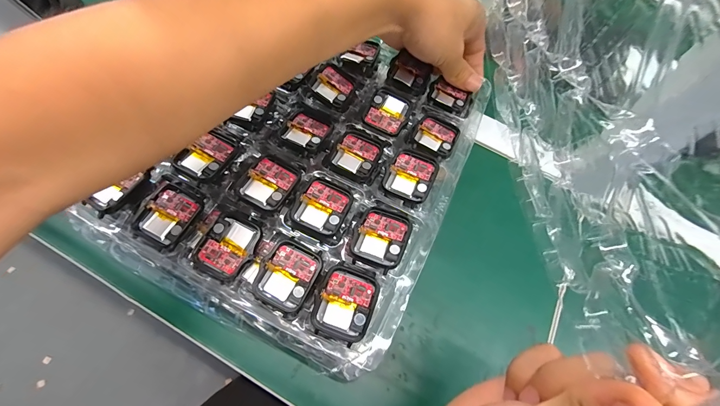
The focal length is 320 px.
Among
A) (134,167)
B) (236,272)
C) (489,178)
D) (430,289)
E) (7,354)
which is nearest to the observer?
(134,167)

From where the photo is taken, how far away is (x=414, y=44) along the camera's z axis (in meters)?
0.257

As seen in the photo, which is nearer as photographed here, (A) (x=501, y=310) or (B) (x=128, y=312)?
(A) (x=501, y=310)

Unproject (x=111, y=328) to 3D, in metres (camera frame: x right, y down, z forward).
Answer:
(-0.647, 0.325, 0.845)

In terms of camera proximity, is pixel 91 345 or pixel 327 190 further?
pixel 91 345

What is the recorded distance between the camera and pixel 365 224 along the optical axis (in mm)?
238

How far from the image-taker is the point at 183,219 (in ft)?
0.772

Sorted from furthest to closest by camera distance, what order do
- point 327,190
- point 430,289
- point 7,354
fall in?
point 7,354 → point 430,289 → point 327,190

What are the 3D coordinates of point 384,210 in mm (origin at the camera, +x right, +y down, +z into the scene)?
(19, 6, 245)

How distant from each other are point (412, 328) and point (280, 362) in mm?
108

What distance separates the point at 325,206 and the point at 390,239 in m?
0.053

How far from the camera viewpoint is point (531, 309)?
0.821ft

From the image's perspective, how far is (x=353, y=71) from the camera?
0.309 metres

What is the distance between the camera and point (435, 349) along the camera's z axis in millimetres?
257

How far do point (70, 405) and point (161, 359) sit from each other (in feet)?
0.673

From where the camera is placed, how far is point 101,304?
2.796 feet

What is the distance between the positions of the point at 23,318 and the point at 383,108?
1.067 metres

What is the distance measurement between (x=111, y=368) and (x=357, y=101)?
37.48 inches

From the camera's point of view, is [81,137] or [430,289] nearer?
[81,137]

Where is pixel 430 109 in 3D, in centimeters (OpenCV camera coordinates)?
(6.5, -8.5, 29.8)

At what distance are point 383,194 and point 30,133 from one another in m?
0.196

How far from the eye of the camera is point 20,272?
83.1 cm

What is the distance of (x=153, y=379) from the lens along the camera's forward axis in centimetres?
81.0
